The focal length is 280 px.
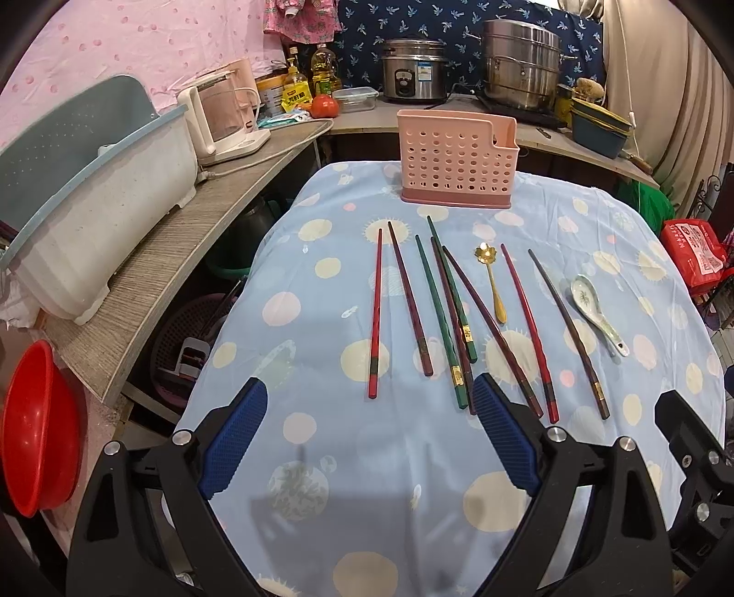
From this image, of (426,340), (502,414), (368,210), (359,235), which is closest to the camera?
(502,414)

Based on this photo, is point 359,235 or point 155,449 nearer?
point 155,449

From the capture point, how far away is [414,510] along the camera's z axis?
0.168 m

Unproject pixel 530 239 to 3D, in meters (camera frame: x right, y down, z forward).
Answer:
(0.232, -0.083, 0.350)

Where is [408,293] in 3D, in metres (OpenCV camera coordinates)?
(0.046, -0.005, 0.310)

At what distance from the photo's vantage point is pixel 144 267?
313 mm

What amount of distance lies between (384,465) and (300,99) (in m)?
1.020

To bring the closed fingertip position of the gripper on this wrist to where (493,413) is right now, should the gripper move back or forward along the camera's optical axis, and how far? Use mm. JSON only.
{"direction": "back", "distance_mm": 39}

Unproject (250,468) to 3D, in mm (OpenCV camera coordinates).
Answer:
(-101, 146, 196)

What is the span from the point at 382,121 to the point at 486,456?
800mm

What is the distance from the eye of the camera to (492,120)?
0.355 metres

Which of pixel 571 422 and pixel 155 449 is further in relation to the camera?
pixel 571 422

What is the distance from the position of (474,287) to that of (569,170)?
29.85 inches

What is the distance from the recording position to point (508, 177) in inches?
14.72

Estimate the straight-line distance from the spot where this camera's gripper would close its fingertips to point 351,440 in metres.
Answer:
0.117

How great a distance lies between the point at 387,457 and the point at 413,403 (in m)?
0.053

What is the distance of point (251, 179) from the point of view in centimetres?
43.9

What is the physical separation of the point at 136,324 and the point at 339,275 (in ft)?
0.848

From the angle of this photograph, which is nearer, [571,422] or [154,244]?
[571,422]

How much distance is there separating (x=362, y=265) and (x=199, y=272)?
537 millimetres

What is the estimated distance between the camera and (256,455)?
204mm

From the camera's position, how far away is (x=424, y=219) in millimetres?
402

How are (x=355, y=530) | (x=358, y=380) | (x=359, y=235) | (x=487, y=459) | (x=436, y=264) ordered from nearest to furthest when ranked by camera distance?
1. (x=355, y=530)
2. (x=487, y=459)
3. (x=358, y=380)
4. (x=436, y=264)
5. (x=359, y=235)

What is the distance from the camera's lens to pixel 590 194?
40.8 cm

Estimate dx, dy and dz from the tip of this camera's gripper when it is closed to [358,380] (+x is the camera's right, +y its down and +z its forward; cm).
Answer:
(-0.9, 4.1, 12.0)

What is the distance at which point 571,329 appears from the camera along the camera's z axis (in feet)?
0.822

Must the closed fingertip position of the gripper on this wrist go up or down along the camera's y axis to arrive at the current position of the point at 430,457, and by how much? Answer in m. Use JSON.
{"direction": "down", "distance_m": 0.092}
